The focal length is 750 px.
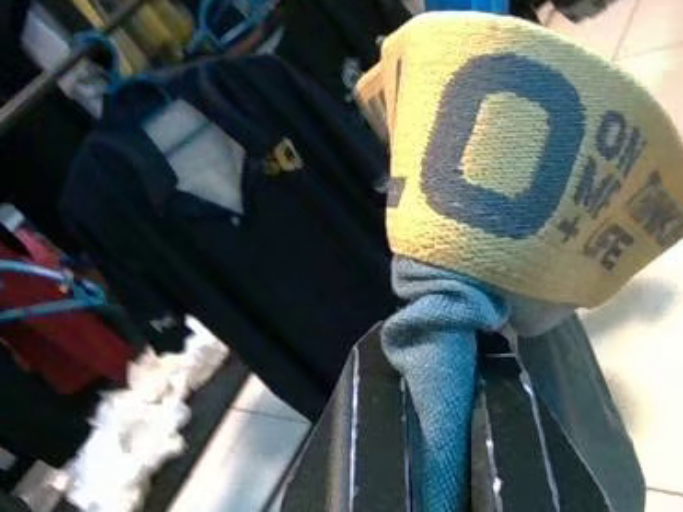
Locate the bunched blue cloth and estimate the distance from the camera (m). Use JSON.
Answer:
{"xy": [431, 411], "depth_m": 0.080}

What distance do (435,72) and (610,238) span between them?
0.032 metres

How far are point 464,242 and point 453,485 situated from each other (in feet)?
0.094

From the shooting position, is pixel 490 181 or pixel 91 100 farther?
pixel 91 100

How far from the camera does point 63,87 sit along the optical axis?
3.172 feet

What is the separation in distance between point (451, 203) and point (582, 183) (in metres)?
0.016

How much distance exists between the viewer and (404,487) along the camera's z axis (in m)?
0.072

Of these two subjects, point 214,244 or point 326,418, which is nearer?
point 326,418

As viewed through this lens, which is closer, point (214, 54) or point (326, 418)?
point (326, 418)

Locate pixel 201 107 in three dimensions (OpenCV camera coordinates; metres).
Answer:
(-0.177, -0.189, 0.948)

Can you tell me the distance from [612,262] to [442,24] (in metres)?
0.040

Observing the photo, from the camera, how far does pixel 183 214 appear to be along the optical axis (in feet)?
3.191

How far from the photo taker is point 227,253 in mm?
989

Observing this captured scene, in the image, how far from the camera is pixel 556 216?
0.090m

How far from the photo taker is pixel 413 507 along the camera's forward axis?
0.071m

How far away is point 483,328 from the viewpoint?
8.8 cm

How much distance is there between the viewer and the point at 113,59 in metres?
0.953

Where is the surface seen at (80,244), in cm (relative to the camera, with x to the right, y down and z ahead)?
(-33.7, -1.6, 97.2)
